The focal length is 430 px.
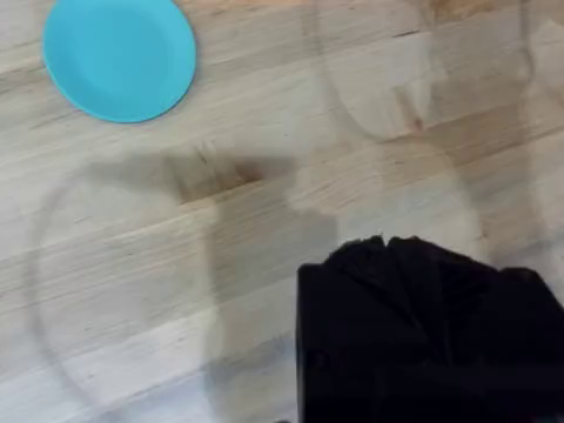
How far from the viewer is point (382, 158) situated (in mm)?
401

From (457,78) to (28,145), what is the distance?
0.386 m

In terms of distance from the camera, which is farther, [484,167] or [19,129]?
[484,167]

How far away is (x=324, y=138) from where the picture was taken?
389 millimetres

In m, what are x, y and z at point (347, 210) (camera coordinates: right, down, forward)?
(0.060, -0.001, 0.394)

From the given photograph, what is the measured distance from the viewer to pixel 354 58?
1.293 feet

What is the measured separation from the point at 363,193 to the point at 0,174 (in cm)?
30.0

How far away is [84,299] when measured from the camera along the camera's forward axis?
1.138ft

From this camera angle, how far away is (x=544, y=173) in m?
0.440

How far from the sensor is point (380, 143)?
1.314 ft

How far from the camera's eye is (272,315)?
380mm

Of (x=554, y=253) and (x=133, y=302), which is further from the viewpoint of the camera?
(x=554, y=253)

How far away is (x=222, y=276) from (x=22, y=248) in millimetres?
157

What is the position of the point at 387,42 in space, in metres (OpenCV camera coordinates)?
(0.099, -0.158, 0.401)

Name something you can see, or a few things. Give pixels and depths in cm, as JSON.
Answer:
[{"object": "teal plate", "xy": [120, 58], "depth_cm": 34.7}]

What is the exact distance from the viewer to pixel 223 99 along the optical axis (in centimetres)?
36.9

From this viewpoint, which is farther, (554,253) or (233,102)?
(554,253)

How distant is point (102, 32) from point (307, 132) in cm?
18.5
